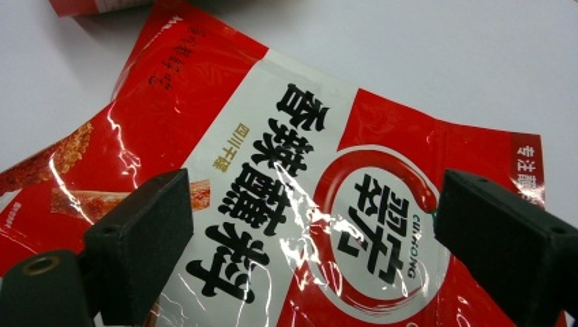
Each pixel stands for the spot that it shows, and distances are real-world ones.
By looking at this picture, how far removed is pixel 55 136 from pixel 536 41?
34.3 cm

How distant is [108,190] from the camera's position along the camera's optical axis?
100 mm

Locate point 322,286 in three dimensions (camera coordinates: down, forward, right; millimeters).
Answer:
(47, 113, 13)

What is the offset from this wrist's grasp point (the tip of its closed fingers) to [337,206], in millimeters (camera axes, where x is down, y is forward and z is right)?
(12, 18, 13)

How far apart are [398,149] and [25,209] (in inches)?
6.23

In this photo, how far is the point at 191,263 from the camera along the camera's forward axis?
4.05 inches

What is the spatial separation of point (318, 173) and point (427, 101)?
0.319ft

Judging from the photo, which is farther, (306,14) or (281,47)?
(306,14)

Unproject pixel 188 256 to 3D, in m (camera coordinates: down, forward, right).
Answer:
(0.033, 0.103, -0.035)

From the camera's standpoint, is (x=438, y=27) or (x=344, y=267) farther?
(x=438, y=27)

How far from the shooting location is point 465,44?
0.734ft

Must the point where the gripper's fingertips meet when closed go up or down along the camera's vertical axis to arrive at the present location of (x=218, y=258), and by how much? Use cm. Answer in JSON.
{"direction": "down", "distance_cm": 2.8}

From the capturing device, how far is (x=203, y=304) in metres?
0.099

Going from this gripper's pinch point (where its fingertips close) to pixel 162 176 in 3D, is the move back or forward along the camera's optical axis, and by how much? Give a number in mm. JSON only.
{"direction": "back", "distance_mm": 30}

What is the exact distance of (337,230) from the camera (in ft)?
0.408

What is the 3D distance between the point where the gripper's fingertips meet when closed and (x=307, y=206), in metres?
0.020

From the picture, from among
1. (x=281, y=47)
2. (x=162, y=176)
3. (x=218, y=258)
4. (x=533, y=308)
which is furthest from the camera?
(x=281, y=47)

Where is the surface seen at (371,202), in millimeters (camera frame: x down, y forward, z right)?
(18, 135, 38)

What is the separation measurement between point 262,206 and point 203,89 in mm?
59

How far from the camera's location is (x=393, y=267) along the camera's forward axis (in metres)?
0.120

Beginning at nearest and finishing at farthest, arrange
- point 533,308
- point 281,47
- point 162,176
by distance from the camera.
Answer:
point 533,308
point 162,176
point 281,47

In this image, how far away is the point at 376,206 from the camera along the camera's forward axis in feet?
0.440

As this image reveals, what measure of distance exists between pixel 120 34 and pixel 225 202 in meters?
0.121

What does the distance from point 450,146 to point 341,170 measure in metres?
0.068

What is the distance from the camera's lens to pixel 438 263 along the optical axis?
0.405 ft

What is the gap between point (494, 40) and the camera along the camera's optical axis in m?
0.234
